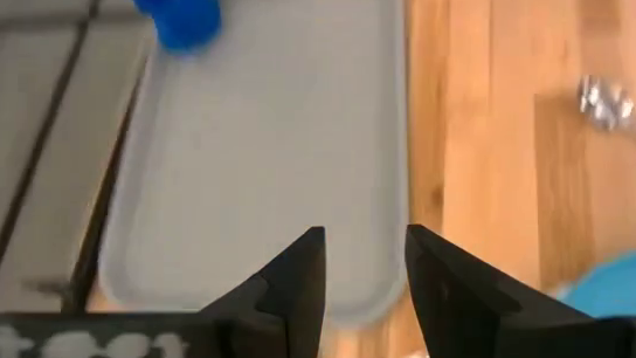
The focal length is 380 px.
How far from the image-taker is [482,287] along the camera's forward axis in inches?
2.64

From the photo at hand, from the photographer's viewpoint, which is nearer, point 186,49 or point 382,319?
point 382,319

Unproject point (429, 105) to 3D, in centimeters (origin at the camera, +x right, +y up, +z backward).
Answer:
(12.6, 8.2, -42.0)

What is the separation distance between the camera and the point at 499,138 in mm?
387

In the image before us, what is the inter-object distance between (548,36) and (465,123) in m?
0.14

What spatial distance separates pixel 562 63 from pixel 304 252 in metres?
0.43

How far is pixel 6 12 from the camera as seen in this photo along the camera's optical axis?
2287 millimetres

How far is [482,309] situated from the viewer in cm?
6.2

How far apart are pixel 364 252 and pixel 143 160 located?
311 millimetres

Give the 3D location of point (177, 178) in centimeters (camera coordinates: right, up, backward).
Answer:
(-17.3, 0.1, -47.3)

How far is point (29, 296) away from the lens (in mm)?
1564

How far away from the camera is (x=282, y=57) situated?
0.49 m

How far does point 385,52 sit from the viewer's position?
0.46 metres

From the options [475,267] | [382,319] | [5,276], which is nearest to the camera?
[475,267]

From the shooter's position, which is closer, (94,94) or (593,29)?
(593,29)

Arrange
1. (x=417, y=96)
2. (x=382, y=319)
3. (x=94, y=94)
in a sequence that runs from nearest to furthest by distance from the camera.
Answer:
(x=382, y=319) < (x=417, y=96) < (x=94, y=94)

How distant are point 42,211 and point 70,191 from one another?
149 mm

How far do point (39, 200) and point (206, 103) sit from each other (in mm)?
1649

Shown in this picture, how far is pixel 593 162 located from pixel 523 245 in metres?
0.11

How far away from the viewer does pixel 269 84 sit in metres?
0.48

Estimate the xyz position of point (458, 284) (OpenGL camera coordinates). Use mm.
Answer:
(27, -20, -70)

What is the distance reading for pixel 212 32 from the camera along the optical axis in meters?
0.54
